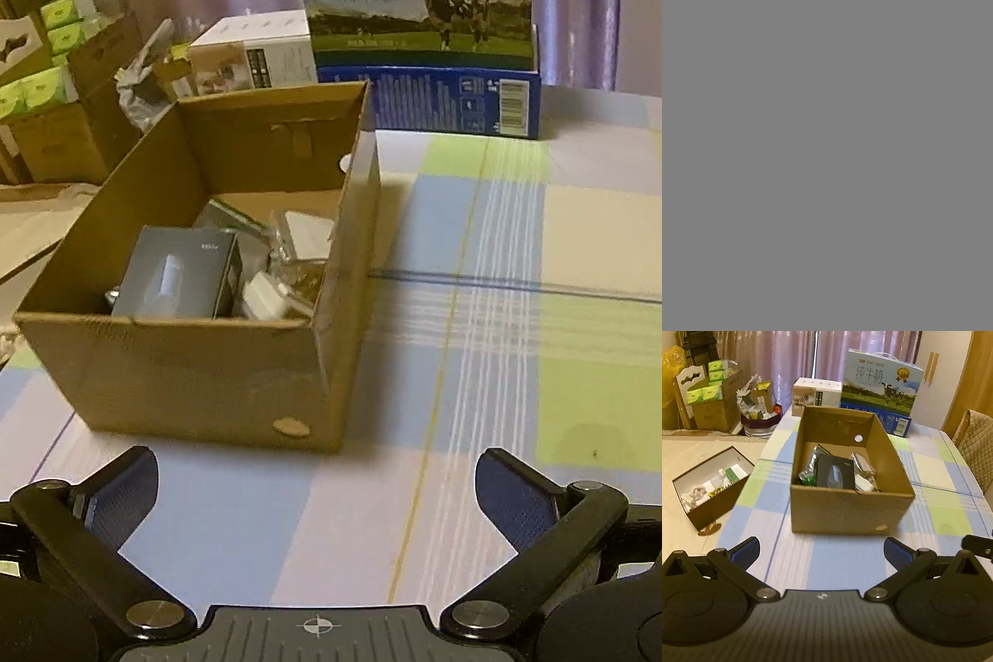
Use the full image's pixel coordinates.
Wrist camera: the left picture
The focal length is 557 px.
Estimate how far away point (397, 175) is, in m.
0.610
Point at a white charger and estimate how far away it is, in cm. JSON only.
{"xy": [270, 296], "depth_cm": 40.4}
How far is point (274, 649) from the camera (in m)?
0.052
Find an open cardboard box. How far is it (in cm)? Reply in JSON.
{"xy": [199, 379], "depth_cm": 33.5}
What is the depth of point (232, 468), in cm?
37.9
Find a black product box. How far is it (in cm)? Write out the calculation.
Location: (178, 280)
Opposite edges: (125, 273), (238, 275)
Size in the image = √((238 − 125)² + (275 − 273)²) = 113 px
True size ≈ 8.6 cm
Distance from the camera = focal length × true size ÷ size in the image = 557 × 8.6 ÷ 113 = 42.4 cm
